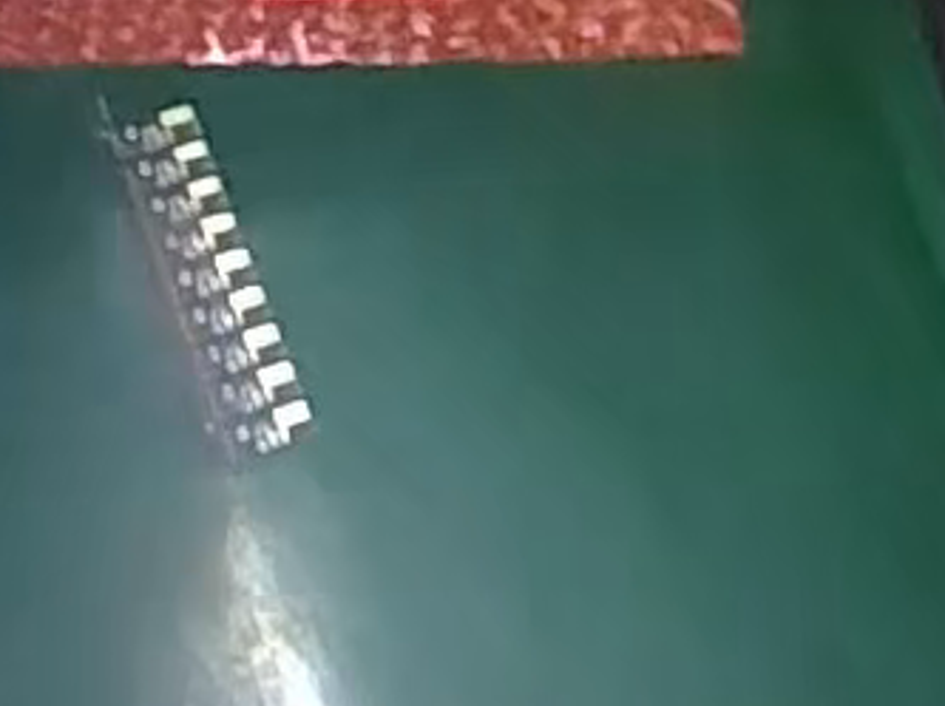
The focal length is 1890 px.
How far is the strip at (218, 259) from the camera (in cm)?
45.0
